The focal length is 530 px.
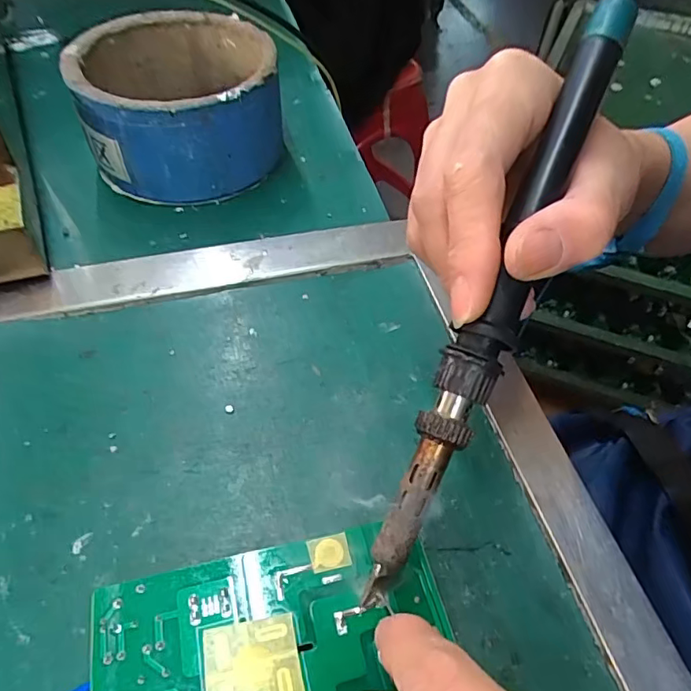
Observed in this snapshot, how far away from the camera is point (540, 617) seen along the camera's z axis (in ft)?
0.624

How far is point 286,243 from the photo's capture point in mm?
310

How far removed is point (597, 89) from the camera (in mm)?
174

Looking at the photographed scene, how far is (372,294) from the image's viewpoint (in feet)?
0.964

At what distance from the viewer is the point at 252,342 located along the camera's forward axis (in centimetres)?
27.1

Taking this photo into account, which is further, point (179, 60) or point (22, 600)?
point (179, 60)

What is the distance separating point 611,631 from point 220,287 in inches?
9.42

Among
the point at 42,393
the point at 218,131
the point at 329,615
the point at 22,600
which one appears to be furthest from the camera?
the point at 218,131

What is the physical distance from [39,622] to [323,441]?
128 mm

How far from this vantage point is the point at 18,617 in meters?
0.188

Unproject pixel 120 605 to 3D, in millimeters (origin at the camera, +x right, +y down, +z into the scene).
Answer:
(-75, 87, 169)

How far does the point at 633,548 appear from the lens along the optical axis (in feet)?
0.954

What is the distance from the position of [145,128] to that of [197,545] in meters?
0.222

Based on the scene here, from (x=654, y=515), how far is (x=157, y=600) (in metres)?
0.274

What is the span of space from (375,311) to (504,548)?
0.137m

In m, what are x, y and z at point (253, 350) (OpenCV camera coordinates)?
(-0.046, 0.003, 0.268)

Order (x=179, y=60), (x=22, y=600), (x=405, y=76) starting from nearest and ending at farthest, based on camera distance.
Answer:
(x=22, y=600) → (x=179, y=60) → (x=405, y=76)

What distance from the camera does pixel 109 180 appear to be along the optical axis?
0.340m

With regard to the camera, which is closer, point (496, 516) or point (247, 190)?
point (496, 516)

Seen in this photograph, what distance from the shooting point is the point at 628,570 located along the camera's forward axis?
0.645 feet

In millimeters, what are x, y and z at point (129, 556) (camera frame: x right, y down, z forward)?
(-86, 84, 204)

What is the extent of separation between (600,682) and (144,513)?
0.601 feet

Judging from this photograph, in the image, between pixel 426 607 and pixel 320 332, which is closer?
pixel 426 607
